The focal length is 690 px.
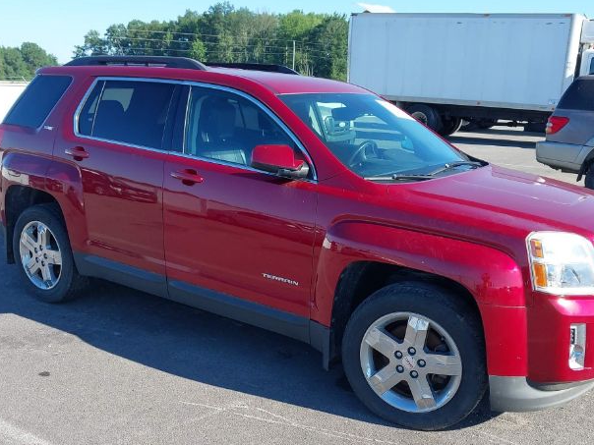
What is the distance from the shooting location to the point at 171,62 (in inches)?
200

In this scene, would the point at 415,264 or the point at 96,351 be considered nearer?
the point at 415,264

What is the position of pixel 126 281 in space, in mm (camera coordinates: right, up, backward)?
(-1236, -429, -5073)

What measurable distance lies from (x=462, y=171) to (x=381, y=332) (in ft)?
4.41

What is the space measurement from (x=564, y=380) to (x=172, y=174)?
8.91 feet

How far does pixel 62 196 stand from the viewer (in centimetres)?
536

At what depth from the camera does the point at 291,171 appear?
4.00m

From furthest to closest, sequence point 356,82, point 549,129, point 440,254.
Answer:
point 356,82
point 549,129
point 440,254

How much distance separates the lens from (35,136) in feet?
18.5

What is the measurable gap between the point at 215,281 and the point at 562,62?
18410 mm

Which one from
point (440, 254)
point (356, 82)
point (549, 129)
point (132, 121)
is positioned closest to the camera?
point (440, 254)

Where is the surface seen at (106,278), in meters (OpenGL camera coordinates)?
(-1.42, -0.42, -5.22)

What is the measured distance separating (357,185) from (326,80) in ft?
5.35

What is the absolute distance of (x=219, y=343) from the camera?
16.0 feet

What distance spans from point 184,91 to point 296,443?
2.50 metres

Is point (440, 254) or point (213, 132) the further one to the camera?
point (213, 132)

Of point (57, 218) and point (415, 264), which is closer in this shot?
point (415, 264)

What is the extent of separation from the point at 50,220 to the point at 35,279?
0.59m

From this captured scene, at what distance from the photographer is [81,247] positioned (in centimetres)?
531

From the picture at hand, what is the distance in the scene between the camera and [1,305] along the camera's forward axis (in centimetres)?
560

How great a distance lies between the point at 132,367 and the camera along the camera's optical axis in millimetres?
4440

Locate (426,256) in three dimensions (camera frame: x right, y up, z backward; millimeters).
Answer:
(658, -175, -3497)

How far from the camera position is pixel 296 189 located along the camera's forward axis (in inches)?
159
